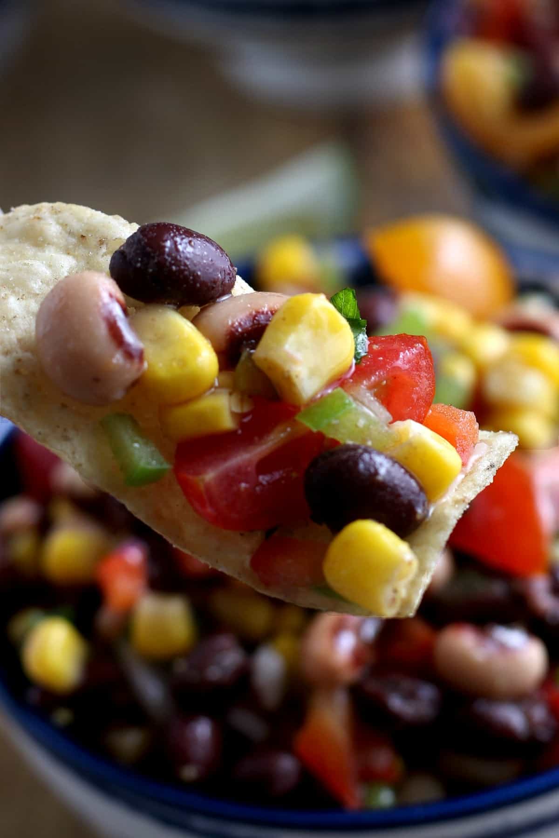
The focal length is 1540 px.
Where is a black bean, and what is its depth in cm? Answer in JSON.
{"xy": [172, 266], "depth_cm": 13.6}
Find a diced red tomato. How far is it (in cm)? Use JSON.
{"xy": [250, 469], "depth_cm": 13.8}
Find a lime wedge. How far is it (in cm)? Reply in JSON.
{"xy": [282, 204], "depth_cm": 28.3}
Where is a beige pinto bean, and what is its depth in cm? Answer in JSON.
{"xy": [89, 339], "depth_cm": 13.3}
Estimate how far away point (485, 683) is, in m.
0.180
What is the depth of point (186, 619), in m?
0.192
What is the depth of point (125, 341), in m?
0.133
